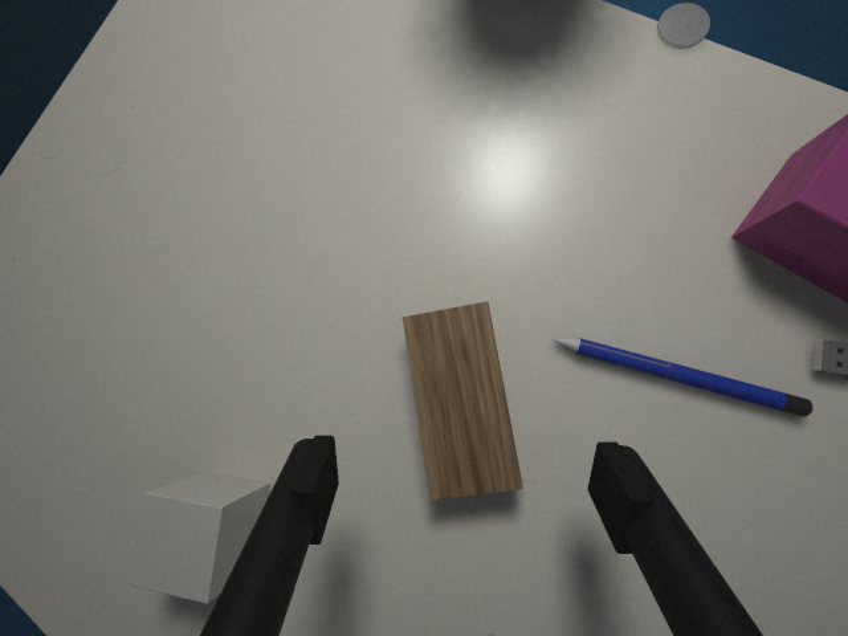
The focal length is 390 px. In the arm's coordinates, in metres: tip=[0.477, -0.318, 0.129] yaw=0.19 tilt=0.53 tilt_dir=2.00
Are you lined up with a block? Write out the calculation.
Block: pixel (461, 403)
Where the gripper would land: (468, 443)
Offset right in the picture ≈ -0.003 m
Offset up in the picture ≈ 0.015 m
Picture right, in the arm's axes = (cos(yaw), sin(yaw)) = (cos(0.19), sin(0.19)) = (0.982, 0.189)
Picture up, in the arm's axes = (-sin(yaw), cos(yaw)) = (-0.189, 0.982)
Move = offset right * picture right + offset up * picture up = -0.003 * (0.982, 0.189) + 0.015 * (-0.189, 0.982) = (-0.006, 0.014) m
Target = tip + move = (0.477, -0.318) + (-0.006, 0.014) = (0.471, -0.304) m
Distance to move = sqrt((-0.006)^2 + 0.014^2) = 0.015 m
Lined up (within 0.02 m)? 0.015 < 0.02, so yes
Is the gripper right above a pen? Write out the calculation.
Pen: pixel (690, 376)
Where the gripper would land: (468, 443)
Offset right in the picture ≈ 0.087 m
Offset up in the picture ≈ 0.027 m
Picture right, in the arm's axes = (cos(yaw), sin(yaw)) = (cos(0.19), sin(0.19)) = (0.982, 0.189)
Picture up, in the arm's axes = (-sin(yaw), cos(yaw)) = (-0.189, 0.982)
Move = offset right * picture right + offset up * picture up = 0.087 * (0.982, 0.189) + 0.027 * (-0.189, 0.982) = (0.080, 0.043) m
Target = tip + move = (0.477, -0.318) + (0.080, 0.043) = (0.557, -0.275) m
Distance to move = sqrt(0.080^2 + 0.043^2) = 0.091 m
Lined up (within 0.02 m)? 0.091 >= 0.02, so no
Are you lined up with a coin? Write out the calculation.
Coin: pixel (683, 25)
Where the gripper would land: (468, 443)
Offset right in the picture ≈ 0.097 m
Offset up in the picture ≈ 0.187 m
Picture right, in the arm's axes = (cos(yaw), sin(yaw)) = (cos(0.19), sin(0.19)) = (0.982, 0.189)
Picture up, in the arm's axes = (-sin(yaw), cos(yaw)) = (-0.189, 0.982)
Move = offset right * picture right + offset up * picture up = 0.097 * (0.982, 0.189) + 0.187 * (-0.189, 0.982) = (0.060, 0.202) m
Target = tip + move = (0.477, -0.318) + (0.060, 0.202) = (0.537, -0.116) m
Distance to move = sqrt(0.060^2 + 0.202^2) = 0.211 m
Lined up (within 0.02 m)? 0.211 >= 0.02, so no
